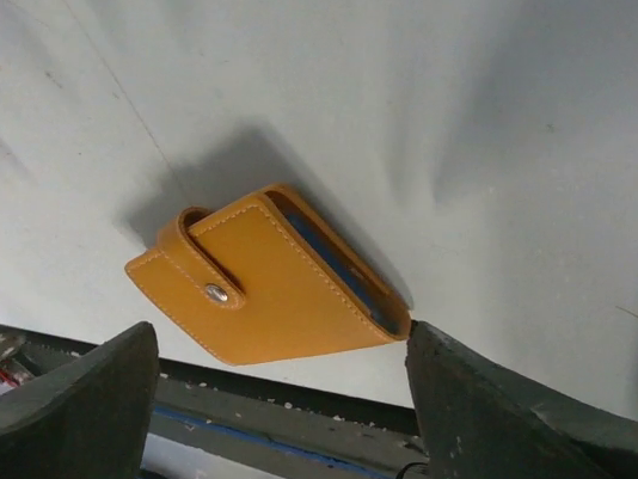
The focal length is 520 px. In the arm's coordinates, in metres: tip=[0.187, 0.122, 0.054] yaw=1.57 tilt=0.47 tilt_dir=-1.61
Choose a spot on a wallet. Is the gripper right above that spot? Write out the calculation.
Wallet: pixel (252, 274)
Spot straight below the gripper: (321, 263)
Gap right in the image ≈ -0.025 m
Gap up in the image ≈ -0.016 m
Image right, in the arm's axes = (cos(yaw), sin(yaw)) = (cos(1.57), sin(1.57)) = (0.001, 1.000)
Image up, in the arm's axes = (-sin(yaw), cos(yaw)) = (-1.000, 0.001)
Move = gap right × image right + gap up × image up = -0.025 × (0.001, 1.000) + (-0.016) × (-1.000, 0.001) = (0.016, -0.025) m
Goal = tip + move = (0.187, 0.122) + (0.016, -0.025) = (0.203, 0.097) m
Length of the move = √(0.016² + (-0.025)²) = 0.030 m
Lined up (within 0.02 m)? 0.030 ≥ 0.02, so no
